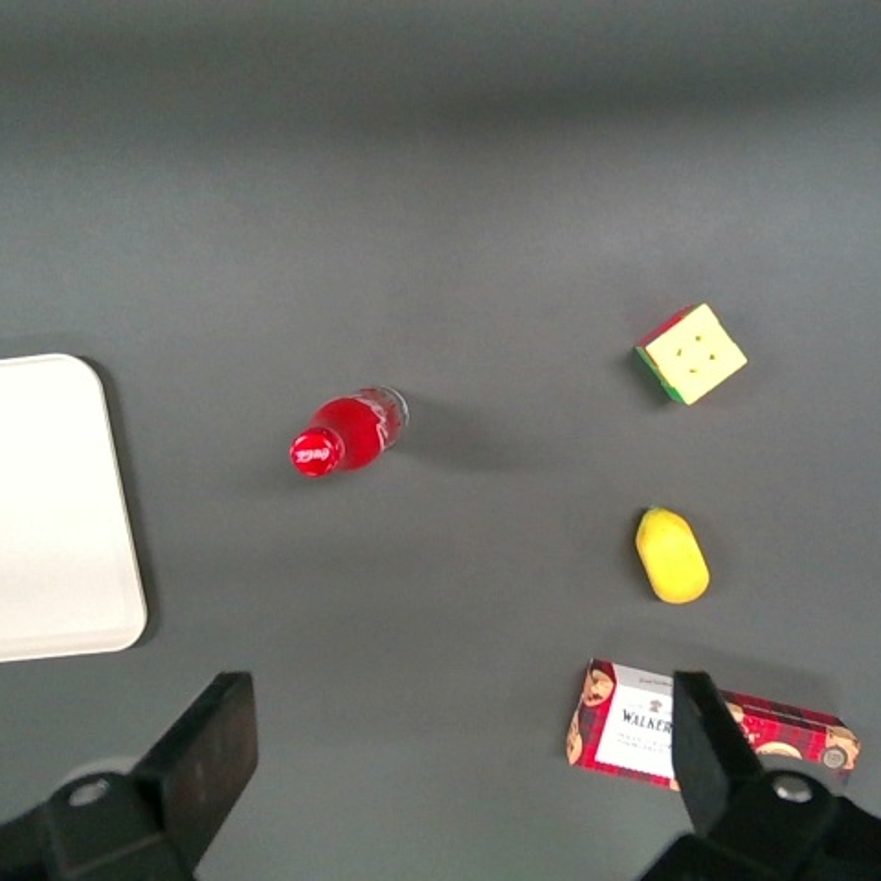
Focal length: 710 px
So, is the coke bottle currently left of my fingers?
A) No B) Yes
B) Yes
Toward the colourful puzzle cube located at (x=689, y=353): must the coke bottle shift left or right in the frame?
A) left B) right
B) right
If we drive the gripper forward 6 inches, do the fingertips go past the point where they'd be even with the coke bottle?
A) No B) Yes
A) No
